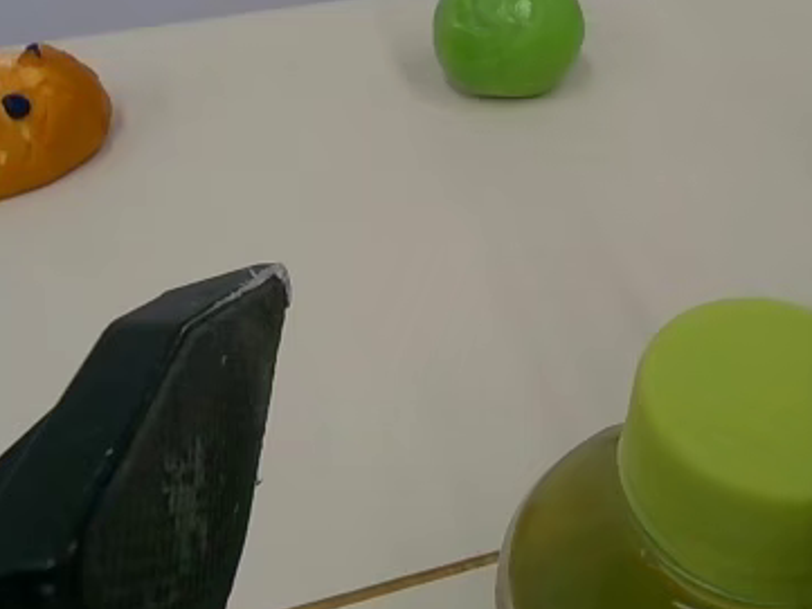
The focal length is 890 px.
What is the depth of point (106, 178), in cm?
38.9
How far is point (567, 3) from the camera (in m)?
0.424
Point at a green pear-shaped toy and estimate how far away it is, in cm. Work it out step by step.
Location: (507, 16)
Endpoints: (437, 4), (579, 4)
Apparent span = 579 − 437 = 142 px
True span ≈ 6.8 cm
Distance from the camera = focal length × true span / apparent span = 890 × 6.8 / 142 = 42.6 cm
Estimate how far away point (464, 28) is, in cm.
41.8
